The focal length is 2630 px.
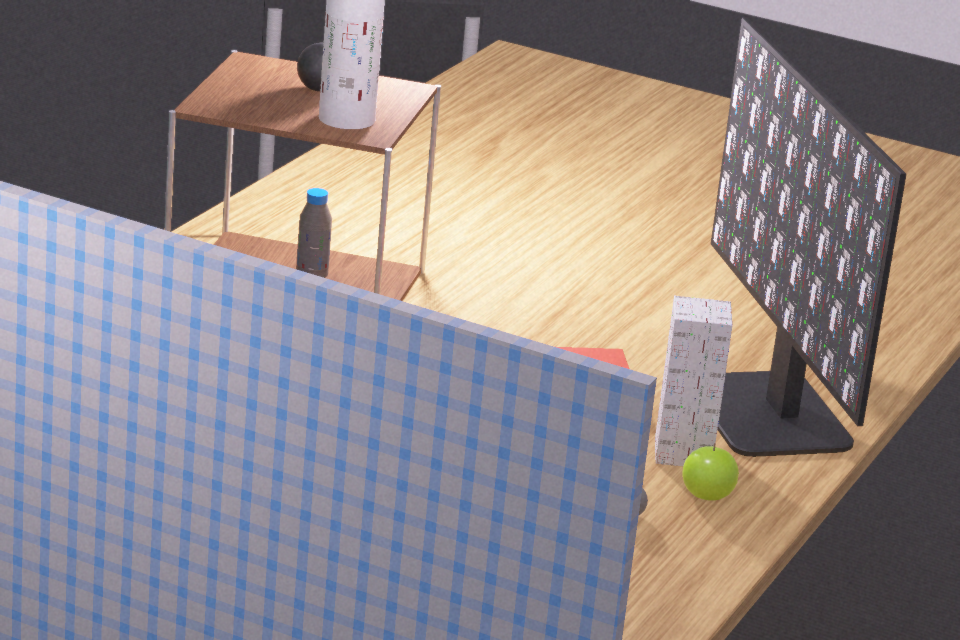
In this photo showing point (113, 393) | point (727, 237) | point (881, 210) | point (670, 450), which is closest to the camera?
point (113, 393)

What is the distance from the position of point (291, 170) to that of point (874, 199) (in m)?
1.239

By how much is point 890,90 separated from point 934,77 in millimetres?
203

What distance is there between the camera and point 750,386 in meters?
3.532

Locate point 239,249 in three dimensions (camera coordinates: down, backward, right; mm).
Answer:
(-102, -3788, -346)

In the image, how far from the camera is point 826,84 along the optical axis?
24.061 ft

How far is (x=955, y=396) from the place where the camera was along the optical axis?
562.0 centimetres

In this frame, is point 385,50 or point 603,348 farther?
point 385,50

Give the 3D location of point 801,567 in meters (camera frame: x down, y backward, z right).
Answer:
(0.461, -4.905, 0.599)

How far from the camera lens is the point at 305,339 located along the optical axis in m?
2.650

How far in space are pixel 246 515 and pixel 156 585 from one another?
6.43 inches

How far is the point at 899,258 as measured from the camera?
13.115ft

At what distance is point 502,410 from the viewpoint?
2571 mm

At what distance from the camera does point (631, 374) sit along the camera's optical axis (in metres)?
2.502

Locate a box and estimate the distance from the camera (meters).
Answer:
[692,378], 3.277 meters

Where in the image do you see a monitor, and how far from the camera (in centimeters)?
(802,251), 334.0 centimeters

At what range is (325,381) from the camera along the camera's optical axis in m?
2.657

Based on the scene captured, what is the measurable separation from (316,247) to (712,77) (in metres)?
3.754
